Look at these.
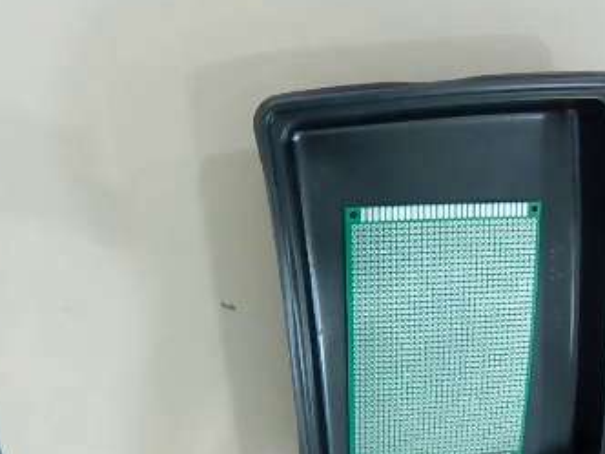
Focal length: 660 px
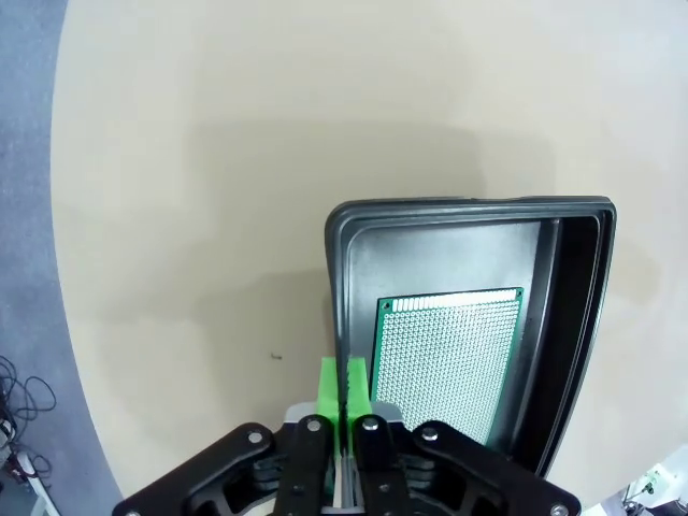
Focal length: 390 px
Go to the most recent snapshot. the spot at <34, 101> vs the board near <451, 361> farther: The spot at <34, 101>
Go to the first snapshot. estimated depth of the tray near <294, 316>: 9.0 inches
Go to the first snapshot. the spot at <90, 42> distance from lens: 9.3 inches
